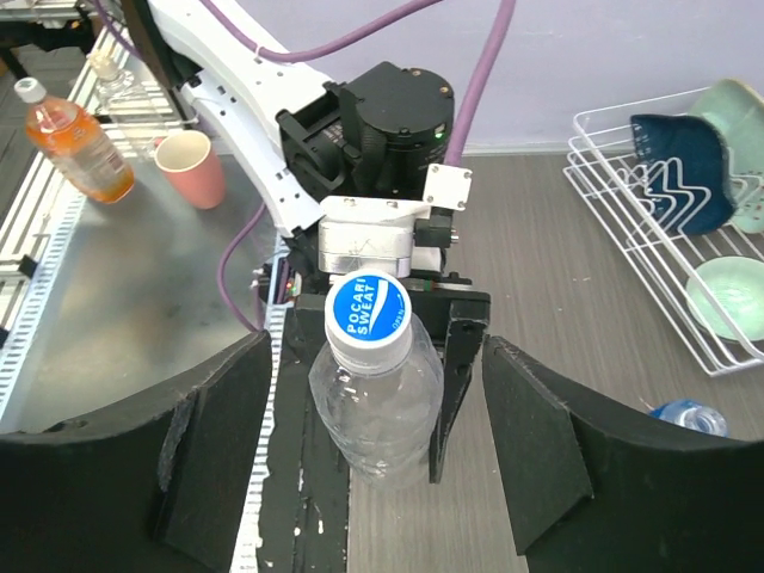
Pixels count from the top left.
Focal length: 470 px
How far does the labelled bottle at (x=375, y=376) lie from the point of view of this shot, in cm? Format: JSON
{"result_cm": 17.6}
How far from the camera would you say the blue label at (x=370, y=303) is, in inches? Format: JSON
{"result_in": 6.2}
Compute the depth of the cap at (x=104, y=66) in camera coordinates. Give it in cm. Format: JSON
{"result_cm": 67.9}
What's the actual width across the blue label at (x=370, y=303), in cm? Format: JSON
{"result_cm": 2.4}
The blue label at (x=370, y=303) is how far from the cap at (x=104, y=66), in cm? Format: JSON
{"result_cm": 73.8}
